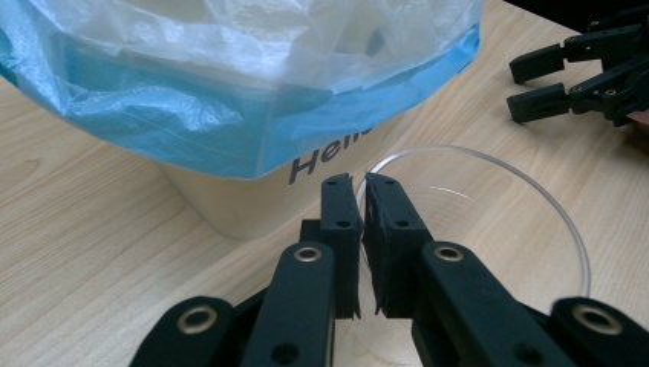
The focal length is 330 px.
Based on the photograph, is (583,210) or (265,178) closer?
(265,178)

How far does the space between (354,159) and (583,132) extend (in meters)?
0.214

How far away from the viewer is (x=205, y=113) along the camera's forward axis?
8.2 cm

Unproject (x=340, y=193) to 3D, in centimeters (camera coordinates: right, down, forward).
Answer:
(0.5, 0.3, 9.9)

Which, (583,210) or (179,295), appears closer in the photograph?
(179,295)

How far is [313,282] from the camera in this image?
0.209 ft

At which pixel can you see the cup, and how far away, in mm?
(489, 222), 216 mm

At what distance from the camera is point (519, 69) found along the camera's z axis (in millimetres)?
303

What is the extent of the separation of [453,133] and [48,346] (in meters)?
0.282

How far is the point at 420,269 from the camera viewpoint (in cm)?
7.2

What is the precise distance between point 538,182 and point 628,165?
87 millimetres

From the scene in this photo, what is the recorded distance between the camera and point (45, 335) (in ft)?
0.510

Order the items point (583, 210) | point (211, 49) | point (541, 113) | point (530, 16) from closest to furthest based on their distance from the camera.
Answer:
1. point (211, 49)
2. point (583, 210)
3. point (541, 113)
4. point (530, 16)

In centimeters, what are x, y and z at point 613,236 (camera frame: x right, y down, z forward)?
(19.2, 3.5, 21.8)

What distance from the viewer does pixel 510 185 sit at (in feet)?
0.775

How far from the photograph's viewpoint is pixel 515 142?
0.264m

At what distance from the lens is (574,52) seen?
281 mm

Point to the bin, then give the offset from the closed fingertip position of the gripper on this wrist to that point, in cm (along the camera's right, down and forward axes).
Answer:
(253,199), offset (-4.5, 0.1, 5.0)

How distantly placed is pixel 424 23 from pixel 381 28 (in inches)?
0.98
